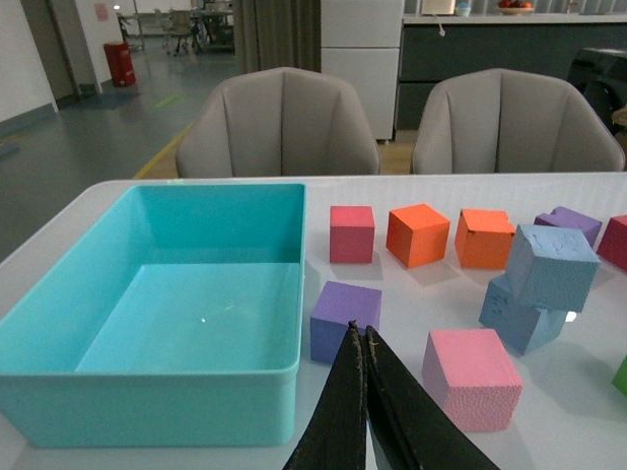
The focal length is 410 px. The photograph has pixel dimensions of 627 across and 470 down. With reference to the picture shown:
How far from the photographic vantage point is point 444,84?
1006 millimetres

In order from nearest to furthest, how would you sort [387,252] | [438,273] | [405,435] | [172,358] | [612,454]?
[405,435]
[612,454]
[172,358]
[438,273]
[387,252]

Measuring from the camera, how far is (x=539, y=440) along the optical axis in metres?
0.335

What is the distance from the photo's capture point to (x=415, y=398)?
0.238 ft

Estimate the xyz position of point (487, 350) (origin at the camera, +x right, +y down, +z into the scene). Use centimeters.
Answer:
(14.5, 9.7, 33.5)

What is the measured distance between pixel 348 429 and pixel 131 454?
0.341 meters

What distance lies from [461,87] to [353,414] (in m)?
1.070

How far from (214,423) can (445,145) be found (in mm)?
856

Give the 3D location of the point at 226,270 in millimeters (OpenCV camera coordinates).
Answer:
(-118, 48, 550)

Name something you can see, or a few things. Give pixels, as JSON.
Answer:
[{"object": "purple cube", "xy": [344, 319]}]

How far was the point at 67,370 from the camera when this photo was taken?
1.281 feet

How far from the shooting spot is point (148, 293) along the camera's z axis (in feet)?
1.669

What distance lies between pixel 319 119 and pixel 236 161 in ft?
0.761

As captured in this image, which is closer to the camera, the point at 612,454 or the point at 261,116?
the point at 612,454

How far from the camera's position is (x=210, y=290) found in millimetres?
513

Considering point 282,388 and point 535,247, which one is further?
point 535,247

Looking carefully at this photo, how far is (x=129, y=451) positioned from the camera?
0.332m

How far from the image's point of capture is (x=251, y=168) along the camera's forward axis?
40.72 inches
